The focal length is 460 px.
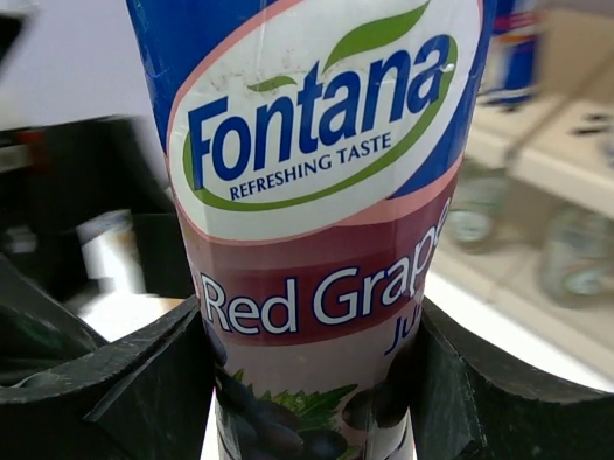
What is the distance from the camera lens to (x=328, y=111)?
73mm

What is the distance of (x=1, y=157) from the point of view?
19.5 cm

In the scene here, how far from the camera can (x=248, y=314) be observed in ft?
0.305

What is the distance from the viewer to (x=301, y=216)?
0.267 feet

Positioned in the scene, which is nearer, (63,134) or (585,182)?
(63,134)

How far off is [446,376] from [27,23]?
0.213 meters

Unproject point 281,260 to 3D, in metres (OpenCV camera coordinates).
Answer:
(-0.005, 0.006, 0.086)

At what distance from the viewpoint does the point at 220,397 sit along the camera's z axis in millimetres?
115

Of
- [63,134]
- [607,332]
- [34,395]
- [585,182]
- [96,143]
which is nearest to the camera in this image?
[34,395]

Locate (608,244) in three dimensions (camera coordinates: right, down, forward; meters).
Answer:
(0.281, 0.013, 0.412)

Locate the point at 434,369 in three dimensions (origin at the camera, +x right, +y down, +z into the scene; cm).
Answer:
(2.6, 2.8, 9.1)

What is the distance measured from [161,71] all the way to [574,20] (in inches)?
20.73

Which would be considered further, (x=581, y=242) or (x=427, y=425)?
(x=581, y=242)

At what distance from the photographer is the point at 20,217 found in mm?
208

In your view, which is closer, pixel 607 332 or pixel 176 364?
pixel 176 364

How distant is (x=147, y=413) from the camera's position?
8.5 cm

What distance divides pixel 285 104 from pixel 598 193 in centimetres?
35.1

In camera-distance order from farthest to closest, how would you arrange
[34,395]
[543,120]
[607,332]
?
[607,332], [543,120], [34,395]

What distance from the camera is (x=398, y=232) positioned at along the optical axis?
0.086m

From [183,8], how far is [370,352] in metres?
0.073

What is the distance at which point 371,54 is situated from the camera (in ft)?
0.228

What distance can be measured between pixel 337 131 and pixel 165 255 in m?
0.201

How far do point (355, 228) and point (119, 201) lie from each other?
204 mm
